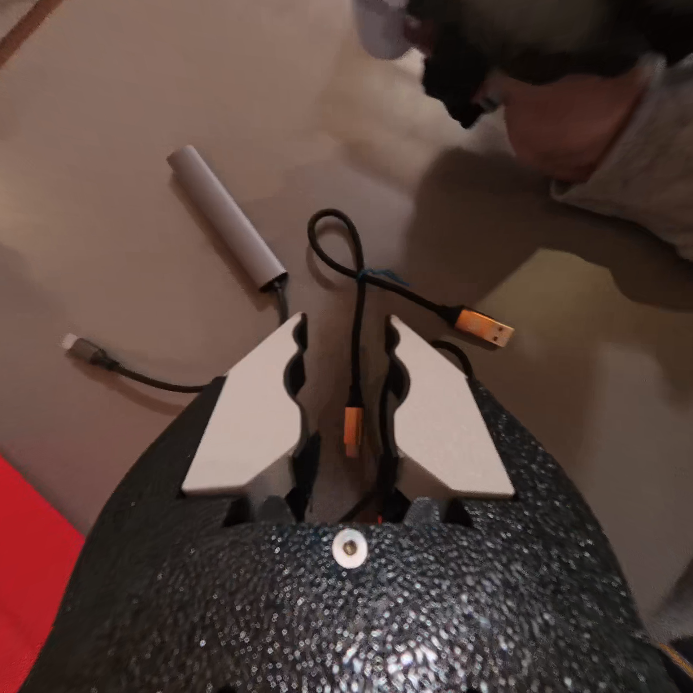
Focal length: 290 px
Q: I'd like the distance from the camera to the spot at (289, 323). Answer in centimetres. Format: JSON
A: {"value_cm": 12.2}
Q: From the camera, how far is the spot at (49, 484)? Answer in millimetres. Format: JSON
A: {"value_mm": 185}
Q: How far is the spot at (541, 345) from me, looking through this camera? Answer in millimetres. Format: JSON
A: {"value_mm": 171}
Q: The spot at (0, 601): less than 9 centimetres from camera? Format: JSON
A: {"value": false}
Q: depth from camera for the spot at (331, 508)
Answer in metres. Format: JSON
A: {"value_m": 0.168}
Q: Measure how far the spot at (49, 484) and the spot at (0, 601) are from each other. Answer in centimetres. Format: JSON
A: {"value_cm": 7.5}
